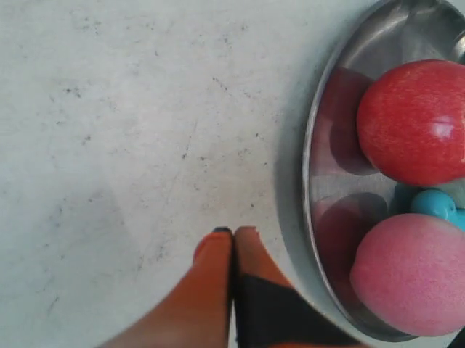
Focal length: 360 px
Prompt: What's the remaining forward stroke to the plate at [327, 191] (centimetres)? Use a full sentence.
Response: Depth-wise, along the approach, the plate at [327, 191] lies in front of the fingers by 12.1 cm.

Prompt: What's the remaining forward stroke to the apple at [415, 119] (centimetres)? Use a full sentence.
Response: Depth-wise, along the approach, the apple at [415, 119] lies in front of the fingers by 10.4 cm.

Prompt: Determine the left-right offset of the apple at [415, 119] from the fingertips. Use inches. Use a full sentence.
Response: The left-right offset of the apple at [415, 119] with respect to the end effector is 4.2 in right.

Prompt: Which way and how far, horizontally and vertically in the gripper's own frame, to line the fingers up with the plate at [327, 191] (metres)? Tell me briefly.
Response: Shift 0.064 m right and 0.035 m down.

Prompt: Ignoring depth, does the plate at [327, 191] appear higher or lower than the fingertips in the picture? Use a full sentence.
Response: The plate at [327, 191] is higher in the picture.

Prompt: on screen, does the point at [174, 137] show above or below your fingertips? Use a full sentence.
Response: The point at [174, 137] appears above the fingertips in the camera image.

